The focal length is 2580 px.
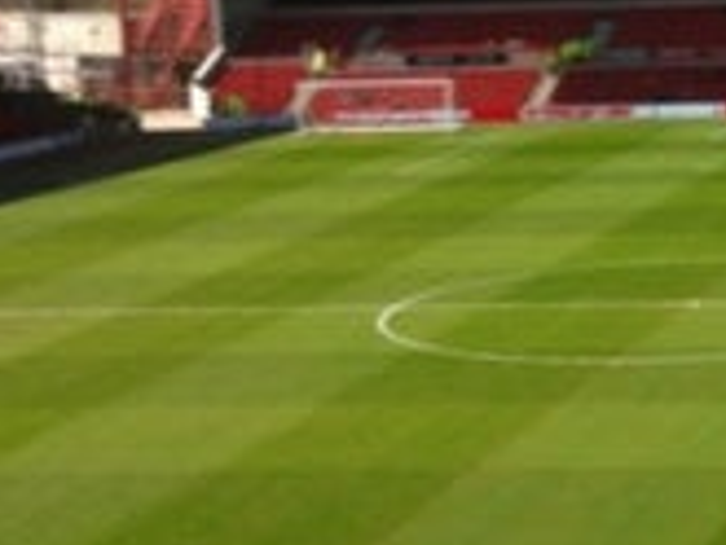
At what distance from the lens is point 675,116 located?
201 feet

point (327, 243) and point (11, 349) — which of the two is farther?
point (327, 243)

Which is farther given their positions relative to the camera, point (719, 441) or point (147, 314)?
point (147, 314)

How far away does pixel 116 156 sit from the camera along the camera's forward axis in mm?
60549

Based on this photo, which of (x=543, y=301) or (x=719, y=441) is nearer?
(x=719, y=441)

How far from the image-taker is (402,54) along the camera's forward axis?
6984cm

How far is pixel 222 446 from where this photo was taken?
95.1ft

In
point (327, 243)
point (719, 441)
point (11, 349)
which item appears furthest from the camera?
point (327, 243)

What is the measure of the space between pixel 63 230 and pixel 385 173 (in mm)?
8241

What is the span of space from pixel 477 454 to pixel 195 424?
13.2 feet

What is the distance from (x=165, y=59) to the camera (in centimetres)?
7920

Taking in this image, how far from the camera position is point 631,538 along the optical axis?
23.9 metres

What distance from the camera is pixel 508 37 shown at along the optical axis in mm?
69825

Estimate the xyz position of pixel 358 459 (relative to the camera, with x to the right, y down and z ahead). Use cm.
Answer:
(-3, 198, 2784)

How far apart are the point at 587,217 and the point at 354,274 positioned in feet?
20.8

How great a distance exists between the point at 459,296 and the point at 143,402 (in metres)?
7.08

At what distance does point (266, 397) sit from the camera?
31.5 meters

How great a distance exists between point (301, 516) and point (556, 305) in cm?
1114

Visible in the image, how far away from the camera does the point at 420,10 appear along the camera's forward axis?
73254mm

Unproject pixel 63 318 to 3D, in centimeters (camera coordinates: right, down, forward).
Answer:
(-416, 64, 3801)

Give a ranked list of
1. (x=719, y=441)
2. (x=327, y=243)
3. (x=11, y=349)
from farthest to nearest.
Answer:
(x=327, y=243) > (x=11, y=349) > (x=719, y=441)

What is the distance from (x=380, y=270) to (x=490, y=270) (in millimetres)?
1778

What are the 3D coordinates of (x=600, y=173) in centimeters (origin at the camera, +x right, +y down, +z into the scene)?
(466, -195, 5123)
